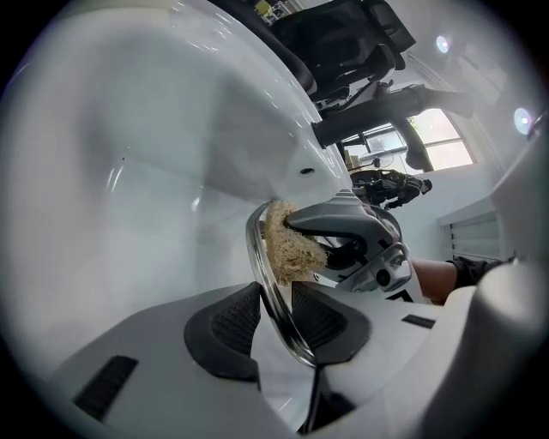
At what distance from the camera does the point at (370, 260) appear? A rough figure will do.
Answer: Its depth is about 12cm.
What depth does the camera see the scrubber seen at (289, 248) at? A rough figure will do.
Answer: The camera is 10cm from the scrubber seen at (289, 248).
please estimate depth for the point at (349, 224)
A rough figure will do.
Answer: The point at (349, 224) sits about 10cm away.
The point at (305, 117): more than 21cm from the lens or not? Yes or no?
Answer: no
